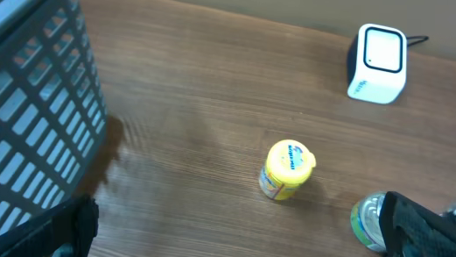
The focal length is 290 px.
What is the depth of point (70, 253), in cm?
8.3
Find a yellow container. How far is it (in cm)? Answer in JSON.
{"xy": [290, 163], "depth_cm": 34.5}
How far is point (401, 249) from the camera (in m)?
0.084
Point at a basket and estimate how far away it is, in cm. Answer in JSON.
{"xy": [33, 111], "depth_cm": 24.4}
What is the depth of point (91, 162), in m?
0.415
